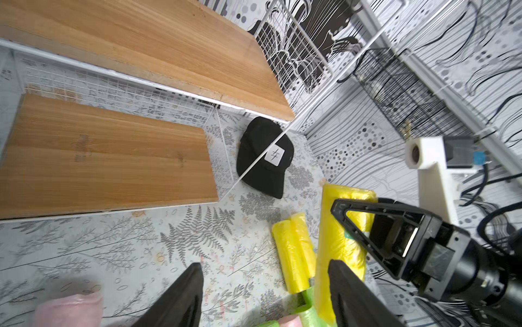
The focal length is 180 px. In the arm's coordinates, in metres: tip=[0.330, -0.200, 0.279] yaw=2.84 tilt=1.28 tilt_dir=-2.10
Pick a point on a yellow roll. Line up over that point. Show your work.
Yellow roll: pixel (289, 249)
Spot straight below the gripper: (148, 314)
Gap right in the picture ≈ 0.232 m
Gap up in the picture ≈ 0.115 m
Picture right, in the arm's axes = (cos(yaw), sin(yaw)) = (cos(2.84), sin(2.84)) = (-0.955, 0.297)
Picture up, in the arm's axes = (-sin(yaw), cos(yaw)) = (-0.297, -0.955)
Move = gap right × picture right + gap up × picture up = 0.232 × (-0.955, 0.297) + 0.115 × (-0.297, -0.955) = (-0.256, -0.041) m
Goal = tip + move = (0.330, -0.200) + (-0.256, -0.041) = (0.074, -0.241) m
Length of the move = √((-0.256)² + (-0.041)²) = 0.259 m
Lined up to begin with (within 0.02 m)? 0.259 ≥ 0.02, so no
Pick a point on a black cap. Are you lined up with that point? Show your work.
Black cap: pixel (265, 176)
Spot straight below the gripper: (148, 314)
Gap right in the picture ≈ 0.180 m
Gap up in the picture ≈ 0.291 m
Picture right, in the arm's axes = (cos(yaw), sin(yaw)) = (cos(2.84), sin(2.84)) = (-0.955, 0.297)
Picture up, in the arm's axes = (-sin(yaw), cos(yaw)) = (-0.297, -0.955)
Move = gap right × picture right + gap up × picture up = 0.180 × (-0.955, 0.297) + 0.291 × (-0.297, -0.955) = (-0.258, -0.224) m
Goal = tip + move = (0.330, -0.200) + (-0.258, -0.224) = (0.072, -0.424) m
Length of the move = √((-0.258)² + (-0.224)²) = 0.342 m
Lined up (within 0.02 m)? 0.342 ≥ 0.02, so no
